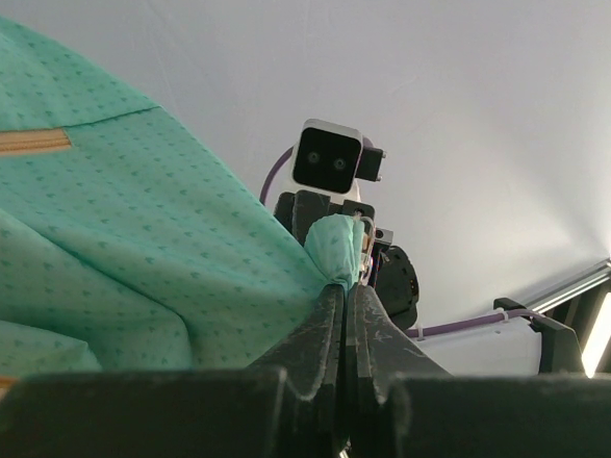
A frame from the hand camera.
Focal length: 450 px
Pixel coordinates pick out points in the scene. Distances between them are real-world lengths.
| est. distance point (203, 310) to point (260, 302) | 21 mm |
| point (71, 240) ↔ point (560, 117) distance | 716 mm |
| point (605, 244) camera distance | 943 mm |
